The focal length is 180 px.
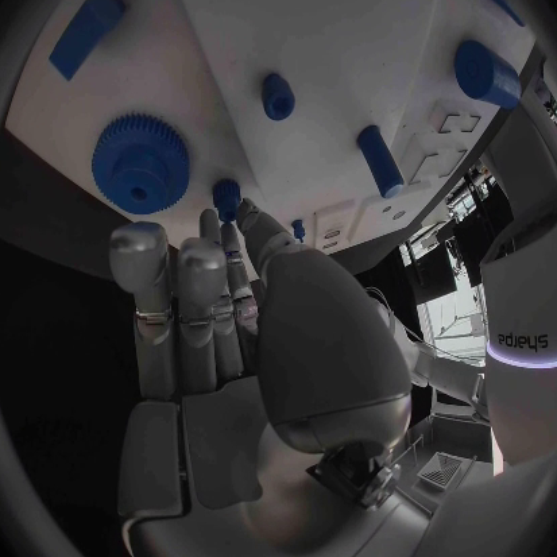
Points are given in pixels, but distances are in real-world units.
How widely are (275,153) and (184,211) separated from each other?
89 mm

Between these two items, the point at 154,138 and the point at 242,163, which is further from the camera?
the point at 242,163

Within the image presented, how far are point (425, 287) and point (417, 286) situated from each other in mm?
92

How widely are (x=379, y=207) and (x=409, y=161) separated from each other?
7.7cm

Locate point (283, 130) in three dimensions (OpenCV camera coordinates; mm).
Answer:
(3, -65, 86)

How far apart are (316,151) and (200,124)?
0.238 ft

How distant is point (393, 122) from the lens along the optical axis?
3.49 inches

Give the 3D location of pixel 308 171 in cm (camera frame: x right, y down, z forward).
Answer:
(2.2, -6.1, 12.0)

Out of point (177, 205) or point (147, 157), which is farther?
point (177, 205)

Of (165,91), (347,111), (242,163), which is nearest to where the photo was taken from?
(165,91)

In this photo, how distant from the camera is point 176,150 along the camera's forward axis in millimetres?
79

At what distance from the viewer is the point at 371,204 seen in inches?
7.84

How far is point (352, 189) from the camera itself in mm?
177

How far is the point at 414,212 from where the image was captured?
26.5 centimetres

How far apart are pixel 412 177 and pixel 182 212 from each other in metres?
0.217

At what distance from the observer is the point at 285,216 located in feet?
0.633

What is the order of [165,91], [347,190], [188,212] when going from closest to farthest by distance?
[165,91] → [188,212] → [347,190]

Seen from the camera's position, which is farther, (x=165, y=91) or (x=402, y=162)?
(x=402, y=162)

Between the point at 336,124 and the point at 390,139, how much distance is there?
5.1cm

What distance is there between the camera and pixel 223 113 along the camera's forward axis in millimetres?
80

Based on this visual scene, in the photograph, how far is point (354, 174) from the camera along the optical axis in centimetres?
15.4

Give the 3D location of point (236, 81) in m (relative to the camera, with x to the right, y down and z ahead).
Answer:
(-0.017, -0.066, 0.057)

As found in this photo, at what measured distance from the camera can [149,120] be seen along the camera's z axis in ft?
0.208
